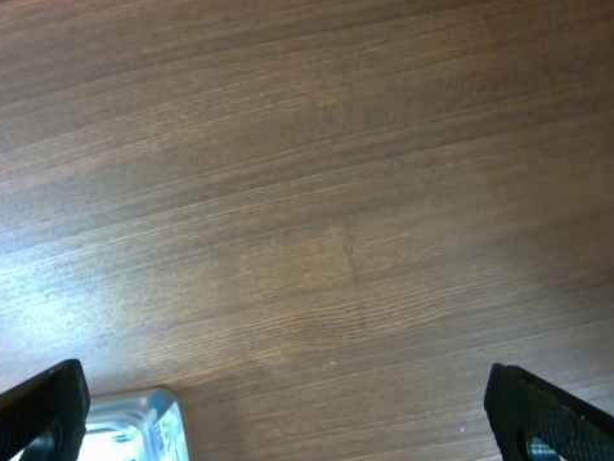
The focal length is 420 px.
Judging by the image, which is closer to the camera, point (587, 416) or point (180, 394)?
point (587, 416)

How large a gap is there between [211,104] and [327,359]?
0.243 meters

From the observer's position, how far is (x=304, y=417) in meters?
0.350

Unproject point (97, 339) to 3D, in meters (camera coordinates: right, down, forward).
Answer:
(-0.181, 0.094, 0.355)

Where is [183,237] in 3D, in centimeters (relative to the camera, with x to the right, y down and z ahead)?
(-10.7, 0.6, 36.1)

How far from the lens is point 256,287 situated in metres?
0.357

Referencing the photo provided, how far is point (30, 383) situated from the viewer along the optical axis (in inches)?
3.00

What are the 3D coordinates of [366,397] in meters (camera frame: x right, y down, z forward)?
(0.050, 0.140, 0.351)

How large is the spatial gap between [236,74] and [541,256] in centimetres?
30.9

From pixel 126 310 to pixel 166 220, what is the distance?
8.5 centimetres

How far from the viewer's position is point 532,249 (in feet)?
1.176

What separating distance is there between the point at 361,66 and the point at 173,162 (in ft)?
0.613

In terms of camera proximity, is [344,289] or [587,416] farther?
[344,289]

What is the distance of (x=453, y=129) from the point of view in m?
0.366

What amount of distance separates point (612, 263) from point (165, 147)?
39.8 centimetres

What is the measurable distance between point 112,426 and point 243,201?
0.639 feet

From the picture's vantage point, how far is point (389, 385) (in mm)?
351

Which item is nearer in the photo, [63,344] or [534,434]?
[534,434]

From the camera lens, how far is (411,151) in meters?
0.365

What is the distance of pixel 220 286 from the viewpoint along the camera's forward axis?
0.358 m

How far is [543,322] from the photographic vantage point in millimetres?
354
